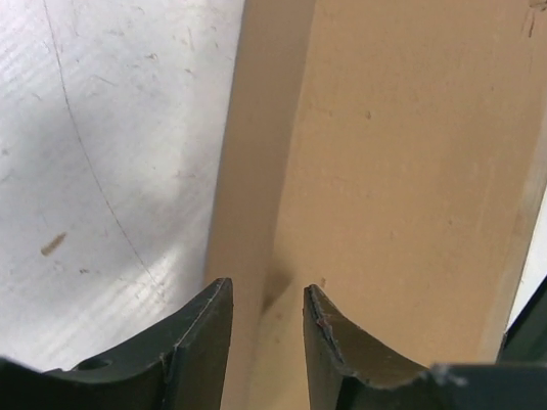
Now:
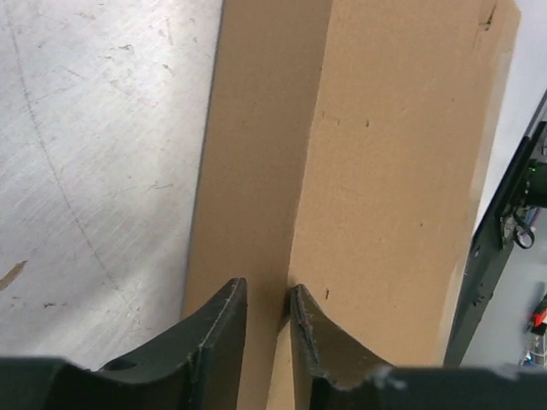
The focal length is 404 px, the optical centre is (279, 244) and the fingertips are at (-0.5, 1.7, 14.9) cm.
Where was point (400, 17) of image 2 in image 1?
[407, 9]
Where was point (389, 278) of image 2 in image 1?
[405, 274]
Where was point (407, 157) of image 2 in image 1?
[426, 150]
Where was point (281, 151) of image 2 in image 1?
[276, 142]
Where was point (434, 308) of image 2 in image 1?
[474, 312]
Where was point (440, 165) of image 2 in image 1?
[475, 159]
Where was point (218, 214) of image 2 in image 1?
[230, 201]
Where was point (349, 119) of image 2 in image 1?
[344, 111]
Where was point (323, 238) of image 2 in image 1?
[315, 227]
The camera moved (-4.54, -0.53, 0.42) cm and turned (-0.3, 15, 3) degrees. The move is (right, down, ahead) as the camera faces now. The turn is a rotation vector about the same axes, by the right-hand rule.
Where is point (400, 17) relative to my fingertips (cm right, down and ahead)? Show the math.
In image 1: (407, 9)
Lens distortion: small
Corrected for the turn = (407, 9) rotated by (0.3, -15, -3) degrees = (286, 13)
Disparity in x = 286 - 400 = -114 px
Pixels from centre = 286 - 279 = 7 px
Depth = (focal length · move right - pixels from centre · move ahead) / disparity = (404 · (-4.54) - 7 · 0.42) / (-114) = (-1834.16 - 2.94) / (-114) = -1837.1 / (-114) = 16.1 cm
Right of the camera ≈ 4.9 cm
Down from the camera ≈ -9.2 cm
From the fingertips = (right, down, depth) - fingertips = (4.9, -9.2, 16.1) - (-0.5, 1.7, 14.9) = (5.4, -10.9, 1.2) cm
Would the fingertips close on that exact spot? no
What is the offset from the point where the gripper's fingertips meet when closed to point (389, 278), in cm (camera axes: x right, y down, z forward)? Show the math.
In image 1: (405, 274)
Lens distortion: small
Corrected for the turn = (405, 274) rotated by (0.3, -15, -3) degrees = (297, 267)
Disparity in x = 297 - 389 = -92 px
Pixels from centre = 297 - 279 = 18 px
Depth = (focal length · move right - pixels from centre · move ahead) / disparity = (404 · (-4.54) - 18 · 0.42) / (-92) = (-1834.16 - 7.56) / (-92) = -1841.72 / (-92) = 20.0 cm
Right of the camera = (x - centre x) · depth / focal length = (389 - 279) · 20.0 / 404 = 5.4 cm
Down from the camera = (y - centre y) · depth / focal length = (278 - 244) · 20.0 / 404 = 1.7 cm
From the fingertips = (right, down, depth) - fingertips = (5.4, 1.7, 20.0) - (-0.5, 1.7, 14.9) = (5.9, 0.0, 5.1) cm
Would the fingertips close on that exact spot? no
